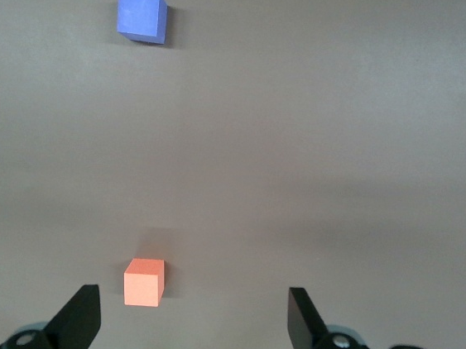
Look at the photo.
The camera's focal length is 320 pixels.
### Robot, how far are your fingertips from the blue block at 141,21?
around 16.9 inches

